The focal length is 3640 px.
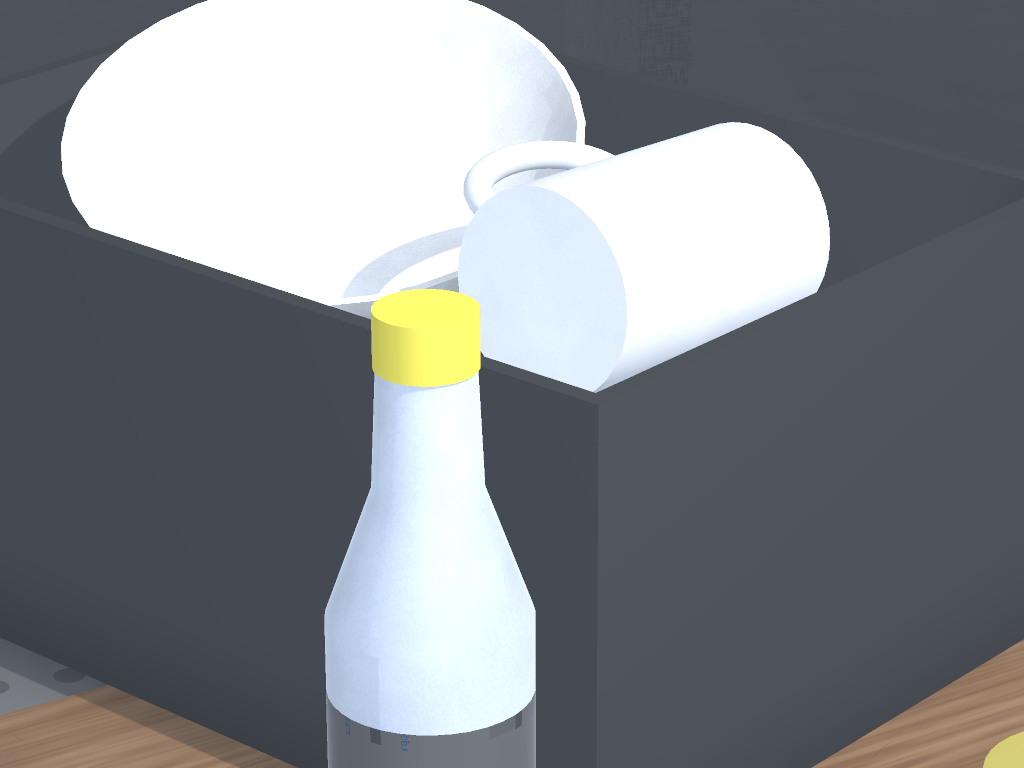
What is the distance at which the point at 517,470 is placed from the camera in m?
1.122

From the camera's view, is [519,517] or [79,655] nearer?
[519,517]

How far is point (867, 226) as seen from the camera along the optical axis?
1.330 m

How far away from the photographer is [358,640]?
1011 mm

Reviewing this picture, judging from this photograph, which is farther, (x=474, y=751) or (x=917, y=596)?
(x=917, y=596)

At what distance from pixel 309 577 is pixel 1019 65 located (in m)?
2.877

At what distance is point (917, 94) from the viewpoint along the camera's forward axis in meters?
3.888

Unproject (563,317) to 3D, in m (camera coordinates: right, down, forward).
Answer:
(0.017, -0.022, 1.194)

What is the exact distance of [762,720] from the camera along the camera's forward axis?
1203 millimetres

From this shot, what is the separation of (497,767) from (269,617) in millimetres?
214

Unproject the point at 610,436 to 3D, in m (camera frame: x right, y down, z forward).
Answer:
(0.030, 0.016, 1.099)

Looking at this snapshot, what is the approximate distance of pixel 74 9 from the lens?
419.4 centimetres

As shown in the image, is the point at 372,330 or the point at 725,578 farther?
the point at 725,578

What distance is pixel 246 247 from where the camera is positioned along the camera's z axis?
1.332m

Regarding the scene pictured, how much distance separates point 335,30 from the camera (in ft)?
4.529

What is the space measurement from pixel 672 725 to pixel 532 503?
0.312ft

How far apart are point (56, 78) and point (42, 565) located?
0.210 meters
